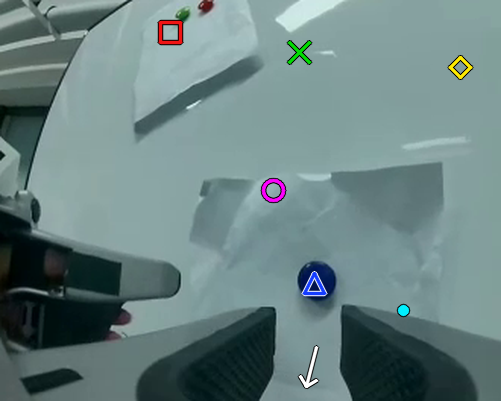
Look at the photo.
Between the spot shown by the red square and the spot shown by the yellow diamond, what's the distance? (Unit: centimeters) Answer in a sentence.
In the real scene, the spot shown by the red square and the spot shown by the yellow diamond are separated by 42.7 cm, point to point.
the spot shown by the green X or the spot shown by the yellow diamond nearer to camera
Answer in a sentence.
When the spot shown by the green X and the spot shown by the yellow diamond are compared by distance to the camera, the closer is the spot shown by the yellow diamond.
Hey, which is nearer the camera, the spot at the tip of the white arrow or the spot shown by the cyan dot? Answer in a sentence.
Out of the spot at the tip of the white arrow and the spot shown by the cyan dot, closest to the camera is the spot shown by the cyan dot.
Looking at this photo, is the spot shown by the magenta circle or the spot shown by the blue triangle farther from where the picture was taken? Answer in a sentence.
Of the spot shown by the magenta circle and the spot shown by the blue triangle, the more remote from the camera is the spot shown by the magenta circle.
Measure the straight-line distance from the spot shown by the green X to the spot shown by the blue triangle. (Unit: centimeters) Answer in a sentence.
The actual distance between the spot shown by the green X and the spot shown by the blue triangle is close to 23.2 cm.
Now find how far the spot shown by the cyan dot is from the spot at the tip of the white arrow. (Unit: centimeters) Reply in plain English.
Straight-line distance, the spot at the tip of the white arrow to the spot shown by the cyan dot: 10.2 cm.
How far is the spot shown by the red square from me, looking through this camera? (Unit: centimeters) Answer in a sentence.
In this image, the depth of the spot shown by the red square is roughly 34.6 cm.
